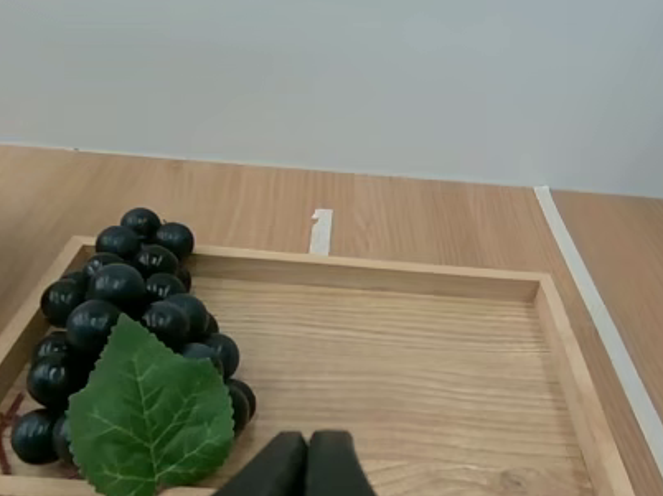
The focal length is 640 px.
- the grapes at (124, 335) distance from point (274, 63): 28cm.
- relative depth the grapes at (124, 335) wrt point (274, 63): -23cm.
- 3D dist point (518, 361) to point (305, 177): 23cm.
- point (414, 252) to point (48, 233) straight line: 22cm.
